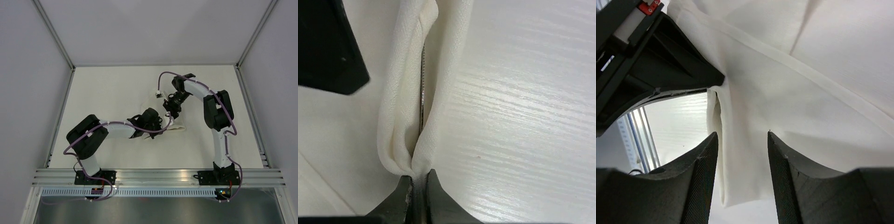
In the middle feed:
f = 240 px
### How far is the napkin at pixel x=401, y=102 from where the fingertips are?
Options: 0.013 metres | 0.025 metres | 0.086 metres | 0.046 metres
0.046 metres

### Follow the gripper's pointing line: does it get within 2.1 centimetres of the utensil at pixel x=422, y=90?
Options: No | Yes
No

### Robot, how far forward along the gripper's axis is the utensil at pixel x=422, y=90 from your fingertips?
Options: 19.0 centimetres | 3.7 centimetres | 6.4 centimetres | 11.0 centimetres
3.7 centimetres

